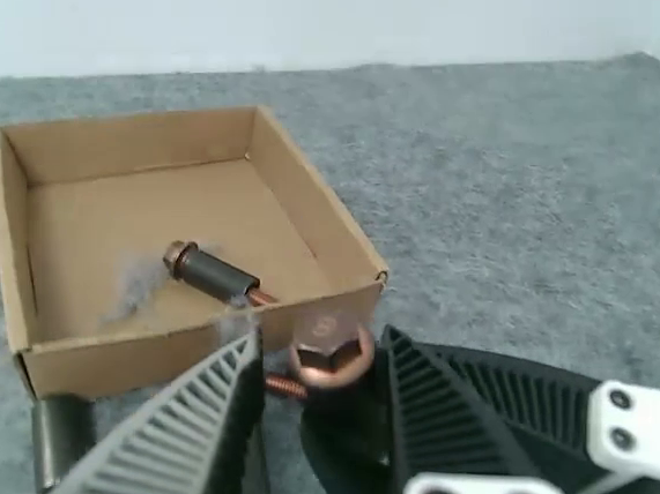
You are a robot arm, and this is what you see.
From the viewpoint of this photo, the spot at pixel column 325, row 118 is 0.45m away.
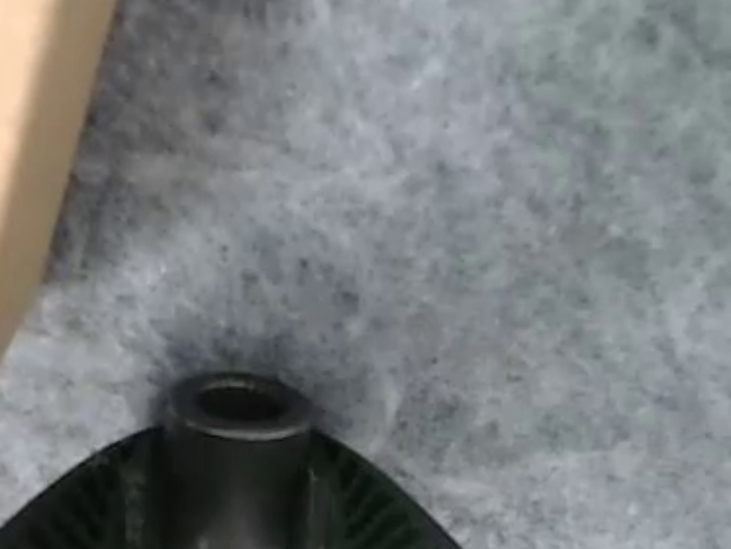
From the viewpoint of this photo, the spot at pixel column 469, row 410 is 0.12m away.
